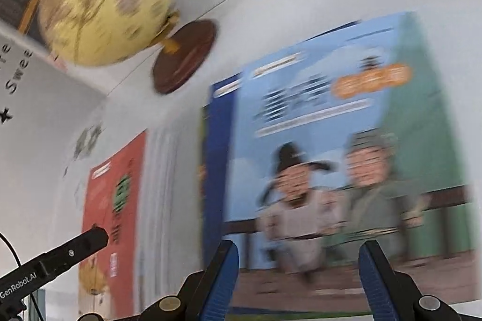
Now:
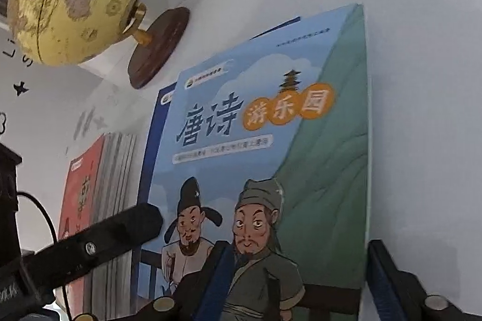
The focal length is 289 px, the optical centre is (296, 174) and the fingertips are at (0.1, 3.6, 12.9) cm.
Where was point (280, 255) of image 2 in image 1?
[397, 179]
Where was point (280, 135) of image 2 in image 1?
[376, 98]
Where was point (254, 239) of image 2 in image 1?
[373, 175]
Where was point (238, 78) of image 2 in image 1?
[316, 65]
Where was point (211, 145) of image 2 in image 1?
[304, 115]
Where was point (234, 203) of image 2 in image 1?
[341, 153]
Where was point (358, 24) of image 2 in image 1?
[414, 25]
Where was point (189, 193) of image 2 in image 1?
[287, 155]
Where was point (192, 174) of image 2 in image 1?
[289, 139]
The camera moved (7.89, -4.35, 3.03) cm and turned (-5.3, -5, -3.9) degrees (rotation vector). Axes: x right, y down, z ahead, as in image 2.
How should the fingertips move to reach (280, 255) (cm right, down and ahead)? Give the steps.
In image 1: (397, 179)
Lens distortion: small
Corrected for the turn = (397, 179) rotated by (5.3, 5, 3.9) degrees = (427, 160)
Shift in x = 427 − 280 = 147 px
Pixels from centre = 427 − 296 = 131 px
Depth = (focal length × move right − pixels from centre × move ahead) ÷ shift = (289 × 7.89 − 131 × 3.03) ÷ 147 = (2280.21 − 396.93) ÷ 147 = 1883.28 ÷ 147 = 12.8 cm
Right of the camera = (x − centre x) × depth ÷ focal length = (280 − 296) × 12.8 ÷ 289 = -0.7 cm
Down from the camera = (y − centre y) × depth ÷ focal length = (255 − 174) × 12.8 ÷ 289 = 3.6 cm
From the fingertips = (right, down, depth) − fingertips = (-0.7, 3.6, 12.8) − (0.1, 3.6, 12.9) = (-0.8, 0.0, -0.1) cm
Between the fingers? yes
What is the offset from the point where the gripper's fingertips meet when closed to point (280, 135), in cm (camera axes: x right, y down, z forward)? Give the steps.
In image 1: (376, 98)
Lens distortion: small
Corrected for the turn = (376, 98) rotated by (5.3, 5, 3.9) degrees = (413, 73)
Shift in x = 413 − 280 = 133 px
Pixels from centre = 413 − 296 = 117 px
Depth = (focal length × move right − pixels from centre × move ahead) ÷ shift = (289 × 7.89 − 117 × 3.03) ÷ 133 = (2280.21 − 354.51) ÷ 133 = 1925.7 ÷ 133 = 14.5 cm
Right of the camera = (x − centre x) × depth ÷ focal length = (280 − 296) × 14.5 ÷ 289 = -0.8 cm
Down from the camera = (y − centre y) × depth ÷ focal length = (135 − 174) × 14.5 ÷ 289 = -2.0 cm
From the fingertips = (right, down, depth) − fingertips = (-0.8, -2.0, 14.5) − (0.1, 3.6, 12.9) = (-0.9, -5.6, 1.6) cm
Between the fingers? no
